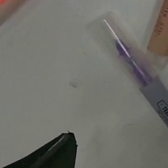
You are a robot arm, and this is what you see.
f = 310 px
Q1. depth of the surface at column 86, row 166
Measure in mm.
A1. 190 mm

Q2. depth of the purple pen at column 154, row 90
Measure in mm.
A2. 157 mm

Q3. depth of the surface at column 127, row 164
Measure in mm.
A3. 182 mm

